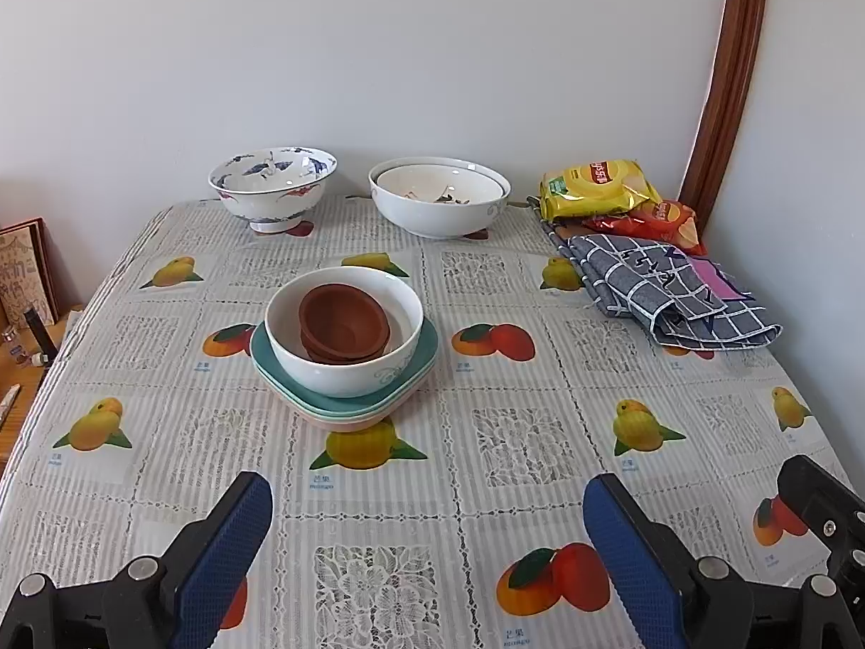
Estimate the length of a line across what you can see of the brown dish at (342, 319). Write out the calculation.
True size ≈ 7.0 cm
Opposite edges: (299, 324), (387, 324)
Apparent size = 387 − 299 = 88 px
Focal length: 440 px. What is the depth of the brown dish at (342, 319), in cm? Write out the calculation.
Distance = focal length × true size ÷ apparent size = 440 × 7.0 ÷ 88 = 35.0 cm
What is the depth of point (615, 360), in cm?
43.2
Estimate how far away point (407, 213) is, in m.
0.520
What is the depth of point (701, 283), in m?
0.503
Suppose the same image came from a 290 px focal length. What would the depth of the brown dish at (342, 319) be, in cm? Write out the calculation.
Distance = focal length × true size ÷ apparent size = 290 × 7.0 ÷ 88 = 23.1 cm
